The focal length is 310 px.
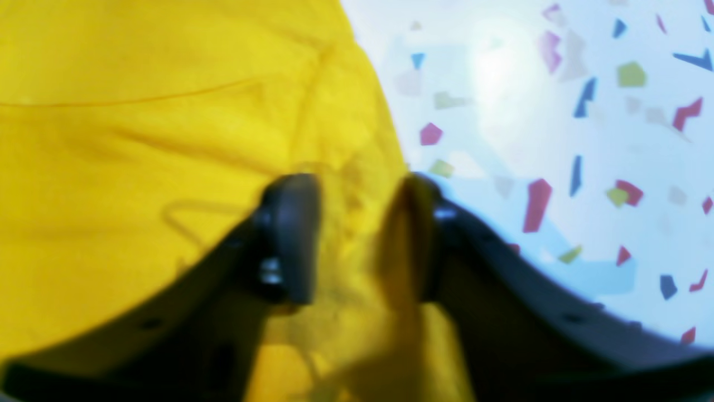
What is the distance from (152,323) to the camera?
0.057 m

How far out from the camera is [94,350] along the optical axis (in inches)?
1.92

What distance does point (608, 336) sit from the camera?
4.8cm
